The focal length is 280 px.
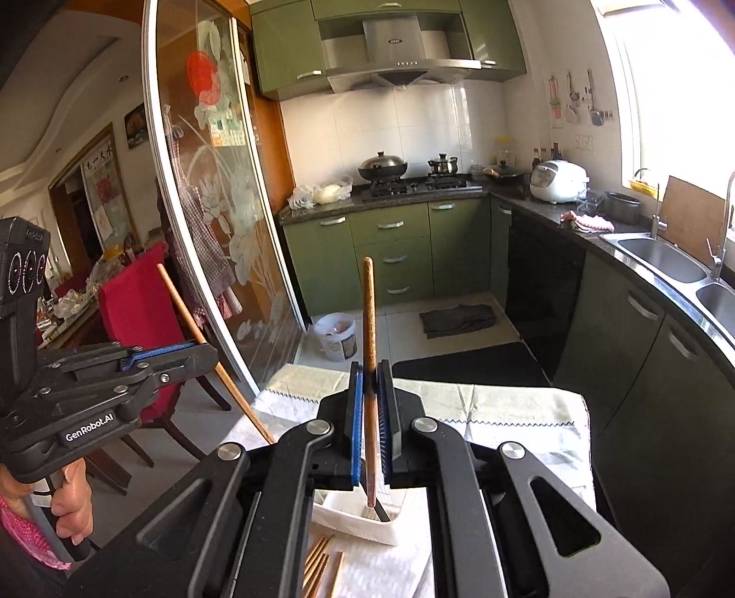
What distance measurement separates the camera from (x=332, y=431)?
0.259 ft

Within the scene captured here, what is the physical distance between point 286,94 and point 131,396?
2.136m

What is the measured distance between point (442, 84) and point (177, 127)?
1.864 metres

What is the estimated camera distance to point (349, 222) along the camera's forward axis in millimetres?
1638

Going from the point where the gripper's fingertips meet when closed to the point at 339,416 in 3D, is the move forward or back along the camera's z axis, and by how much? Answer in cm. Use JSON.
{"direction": "back", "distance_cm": 4.0}

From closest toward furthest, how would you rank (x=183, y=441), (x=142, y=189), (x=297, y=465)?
(x=297, y=465) < (x=183, y=441) < (x=142, y=189)

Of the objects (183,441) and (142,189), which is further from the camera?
(142,189)

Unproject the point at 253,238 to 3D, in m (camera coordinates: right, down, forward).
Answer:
(-0.554, -0.322, 1.307)

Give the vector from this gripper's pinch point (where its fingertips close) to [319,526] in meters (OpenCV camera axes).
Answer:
(-0.063, 0.263, 0.163)

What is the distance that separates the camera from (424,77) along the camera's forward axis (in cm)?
144.5

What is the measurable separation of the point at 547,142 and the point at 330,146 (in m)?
1.558

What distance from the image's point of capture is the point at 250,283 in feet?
3.993

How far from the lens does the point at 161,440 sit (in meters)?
1.226

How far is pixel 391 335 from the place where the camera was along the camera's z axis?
5.940 ft

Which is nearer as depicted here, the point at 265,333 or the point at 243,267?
the point at 243,267

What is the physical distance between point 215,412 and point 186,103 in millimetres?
1574

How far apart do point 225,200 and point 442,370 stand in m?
1.355

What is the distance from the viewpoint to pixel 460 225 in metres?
1.635

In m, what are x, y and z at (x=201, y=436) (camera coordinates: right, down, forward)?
(-0.910, 0.738, 1.260)

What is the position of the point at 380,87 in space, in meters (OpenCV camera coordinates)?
(0.109, -1.591, 1.635)

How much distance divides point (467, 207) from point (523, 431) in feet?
4.885

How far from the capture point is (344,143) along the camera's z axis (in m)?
1.859

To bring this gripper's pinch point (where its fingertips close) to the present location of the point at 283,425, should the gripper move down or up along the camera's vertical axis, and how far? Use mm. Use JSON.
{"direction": "down", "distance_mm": 181}

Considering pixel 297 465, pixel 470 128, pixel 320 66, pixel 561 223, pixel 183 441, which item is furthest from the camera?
pixel 470 128

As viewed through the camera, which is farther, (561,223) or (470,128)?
(470,128)

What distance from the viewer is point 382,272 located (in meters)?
1.813

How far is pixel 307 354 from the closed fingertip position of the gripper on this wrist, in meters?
1.702
